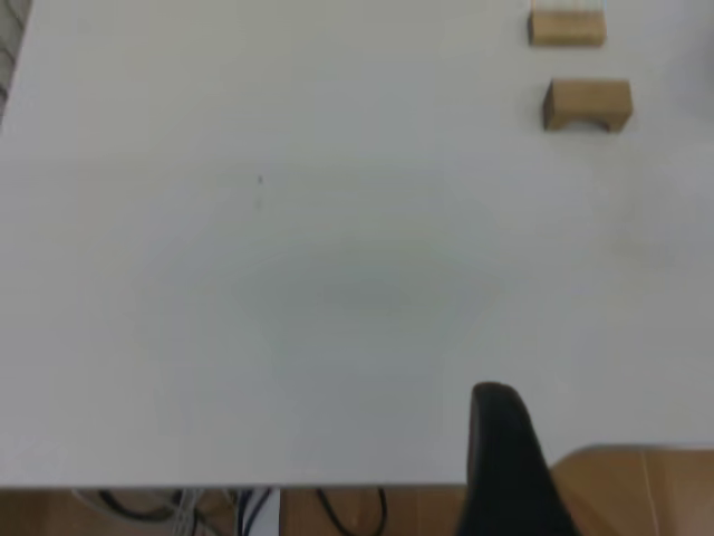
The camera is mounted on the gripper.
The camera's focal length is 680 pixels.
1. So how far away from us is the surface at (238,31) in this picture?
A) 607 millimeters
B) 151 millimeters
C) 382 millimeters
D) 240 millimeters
A
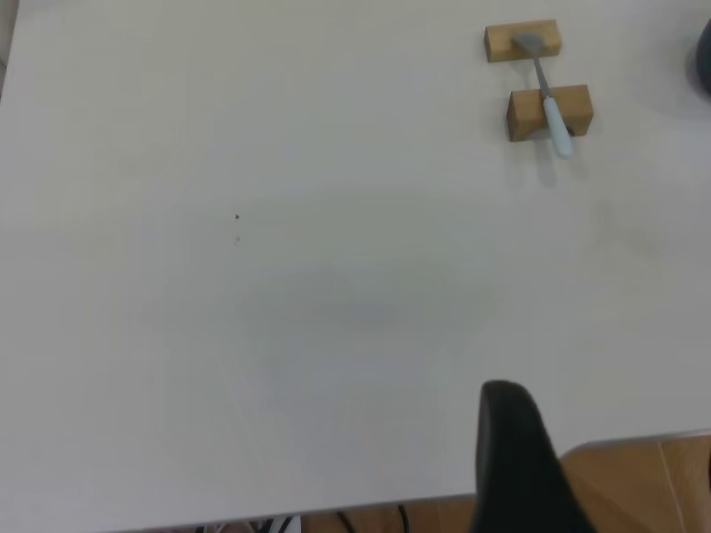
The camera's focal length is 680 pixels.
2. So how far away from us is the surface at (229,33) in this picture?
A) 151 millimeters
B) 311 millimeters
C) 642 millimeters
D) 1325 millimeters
C
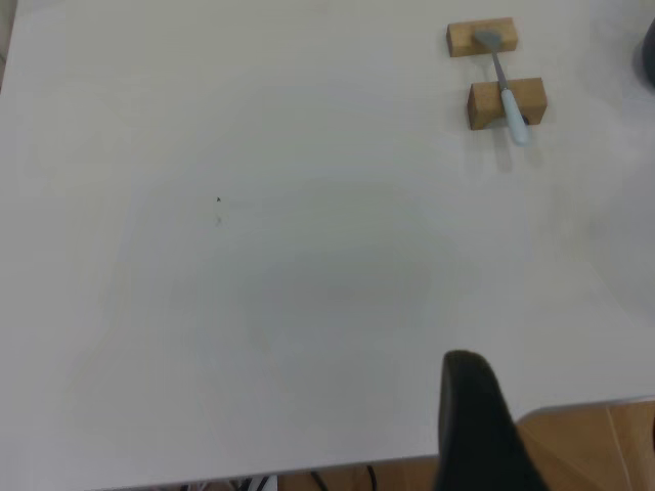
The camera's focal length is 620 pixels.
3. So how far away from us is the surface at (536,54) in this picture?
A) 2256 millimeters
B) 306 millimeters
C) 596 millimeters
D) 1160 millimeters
C
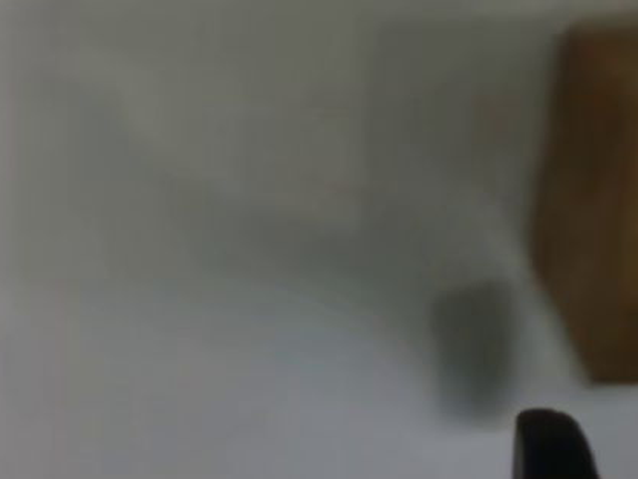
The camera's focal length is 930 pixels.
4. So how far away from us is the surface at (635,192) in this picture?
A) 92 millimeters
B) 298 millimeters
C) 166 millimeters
A
